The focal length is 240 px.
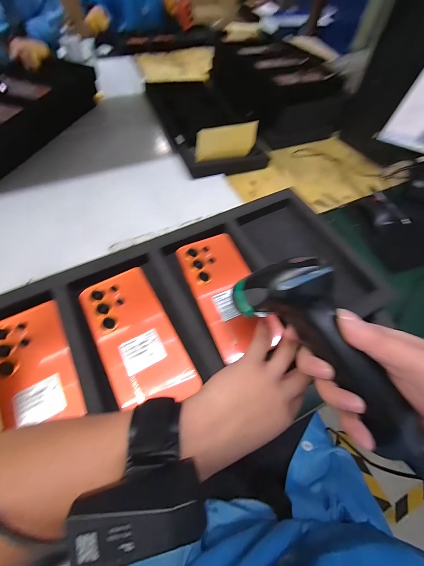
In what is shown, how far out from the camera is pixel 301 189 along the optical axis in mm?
609

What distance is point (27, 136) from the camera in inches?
22.26

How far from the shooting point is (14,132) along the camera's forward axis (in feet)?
1.749

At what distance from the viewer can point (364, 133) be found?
68.1cm

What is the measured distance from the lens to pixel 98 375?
0.794ft

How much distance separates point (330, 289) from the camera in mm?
198

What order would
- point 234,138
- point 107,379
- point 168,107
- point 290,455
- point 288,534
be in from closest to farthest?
point 107,379, point 288,534, point 290,455, point 234,138, point 168,107

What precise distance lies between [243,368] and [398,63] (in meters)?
0.804

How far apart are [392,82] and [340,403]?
0.795 m

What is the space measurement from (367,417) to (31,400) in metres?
0.293

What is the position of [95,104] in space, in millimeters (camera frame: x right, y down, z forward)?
(-366, -562, 751)

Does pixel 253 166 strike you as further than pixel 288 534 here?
Yes

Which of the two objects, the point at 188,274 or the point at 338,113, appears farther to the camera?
the point at 338,113

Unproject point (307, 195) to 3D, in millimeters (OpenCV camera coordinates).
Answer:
(241, -220, 599)

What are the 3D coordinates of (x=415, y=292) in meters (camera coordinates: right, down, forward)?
(0.417, 0.020, 0.487)

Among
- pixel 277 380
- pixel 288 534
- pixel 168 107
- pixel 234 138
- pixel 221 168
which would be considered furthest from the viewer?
pixel 168 107

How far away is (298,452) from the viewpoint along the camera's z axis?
46.1cm

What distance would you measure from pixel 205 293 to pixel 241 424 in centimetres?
15.0

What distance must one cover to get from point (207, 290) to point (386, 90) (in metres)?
0.733

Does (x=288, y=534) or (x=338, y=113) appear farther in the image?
(x=338, y=113)

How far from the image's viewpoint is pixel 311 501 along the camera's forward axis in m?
0.398

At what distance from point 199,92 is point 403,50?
0.512 m

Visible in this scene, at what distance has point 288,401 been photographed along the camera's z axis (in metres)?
0.216
